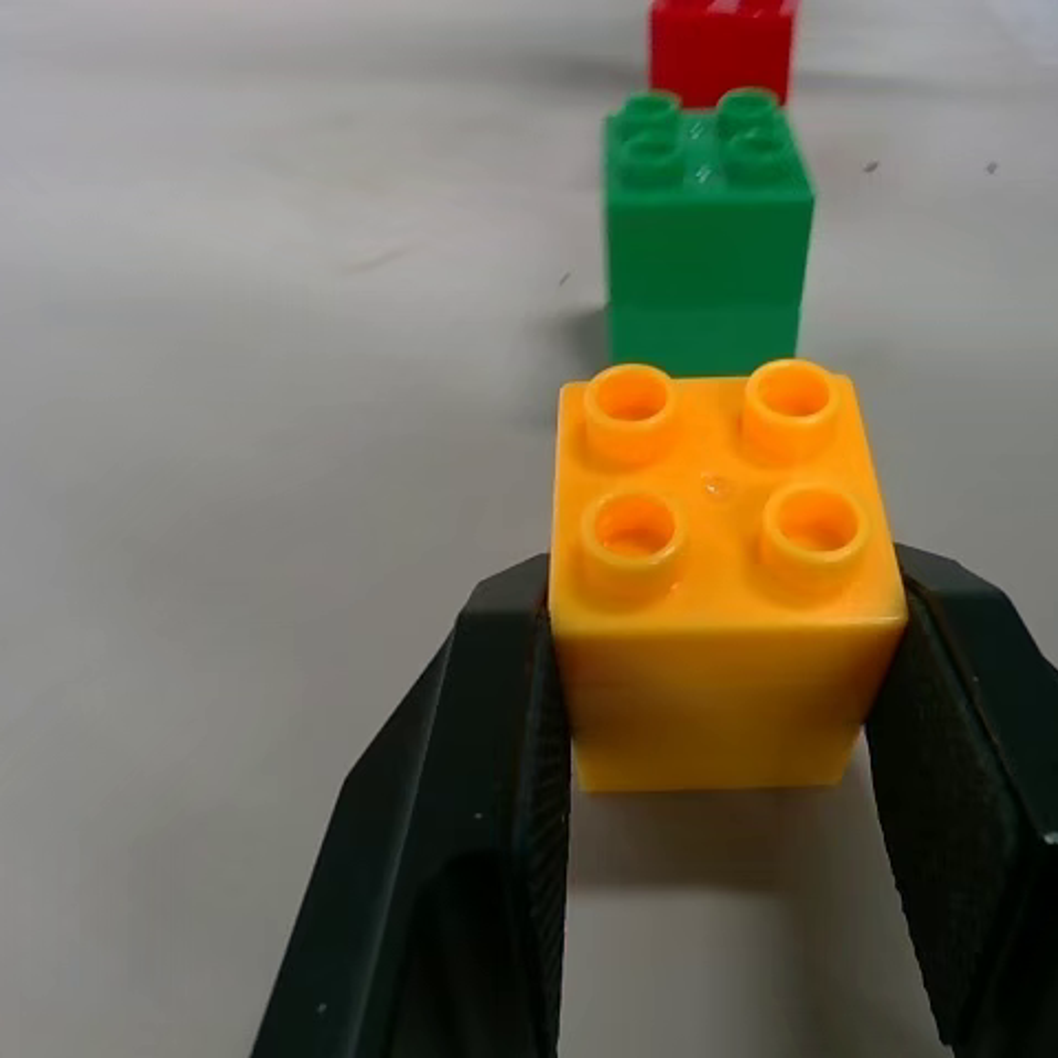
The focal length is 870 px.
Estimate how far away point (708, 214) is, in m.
0.123
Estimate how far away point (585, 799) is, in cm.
9.1
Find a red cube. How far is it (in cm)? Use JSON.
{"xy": [710, 45], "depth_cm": 19.2}
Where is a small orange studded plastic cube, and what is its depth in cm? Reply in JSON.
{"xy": [726, 605], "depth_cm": 7.7}
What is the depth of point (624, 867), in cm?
8.4
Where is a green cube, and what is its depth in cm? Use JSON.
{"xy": [710, 197], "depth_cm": 12.1}
